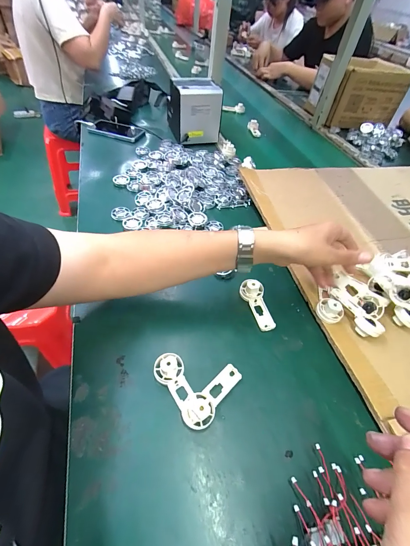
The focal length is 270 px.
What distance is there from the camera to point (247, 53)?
1953mm

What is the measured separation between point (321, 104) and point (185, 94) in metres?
0.648

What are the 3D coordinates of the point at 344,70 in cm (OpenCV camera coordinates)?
(49.2, -71.4, 96.1)

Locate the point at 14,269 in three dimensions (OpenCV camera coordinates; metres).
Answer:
(-0.180, -0.004, 0.257)

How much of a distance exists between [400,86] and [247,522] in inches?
55.56

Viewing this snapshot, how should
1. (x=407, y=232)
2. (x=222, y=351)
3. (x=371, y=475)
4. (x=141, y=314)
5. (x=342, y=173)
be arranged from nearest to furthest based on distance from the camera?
1. (x=371, y=475)
2. (x=222, y=351)
3. (x=141, y=314)
4. (x=407, y=232)
5. (x=342, y=173)

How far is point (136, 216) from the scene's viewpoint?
1.915 feet

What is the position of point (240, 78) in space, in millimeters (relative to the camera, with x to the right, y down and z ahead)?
(204, -1106, 1546)

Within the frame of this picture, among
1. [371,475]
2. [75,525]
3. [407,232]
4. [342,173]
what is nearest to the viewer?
[371,475]

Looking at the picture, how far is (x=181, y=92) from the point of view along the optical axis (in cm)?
73.2

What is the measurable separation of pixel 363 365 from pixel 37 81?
157.2cm

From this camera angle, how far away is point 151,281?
1.241ft

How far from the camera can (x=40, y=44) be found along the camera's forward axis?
1067 millimetres

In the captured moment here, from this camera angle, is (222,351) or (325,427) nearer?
(325,427)

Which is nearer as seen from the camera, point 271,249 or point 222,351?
point 271,249

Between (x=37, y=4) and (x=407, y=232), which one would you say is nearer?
(x=407, y=232)

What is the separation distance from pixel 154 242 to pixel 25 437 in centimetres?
25.0

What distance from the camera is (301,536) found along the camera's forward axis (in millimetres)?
267

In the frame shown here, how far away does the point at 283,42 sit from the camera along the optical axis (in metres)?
2.210

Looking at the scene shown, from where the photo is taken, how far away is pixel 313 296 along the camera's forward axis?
0.453 meters

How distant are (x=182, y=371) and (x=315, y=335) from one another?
0.215m

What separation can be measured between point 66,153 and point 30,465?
1.706m

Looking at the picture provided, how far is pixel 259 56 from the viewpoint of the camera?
5.144ft
